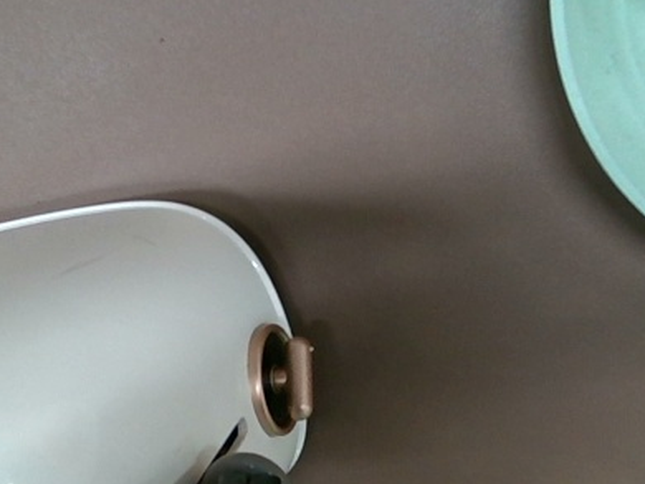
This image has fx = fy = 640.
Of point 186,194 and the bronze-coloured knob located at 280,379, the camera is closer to the bronze-coloured knob located at 280,379.
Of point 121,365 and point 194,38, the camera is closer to point 121,365.
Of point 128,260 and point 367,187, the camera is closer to point 128,260.
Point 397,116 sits 22.8 cm from the camera.
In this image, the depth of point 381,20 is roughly 22.1 cm.
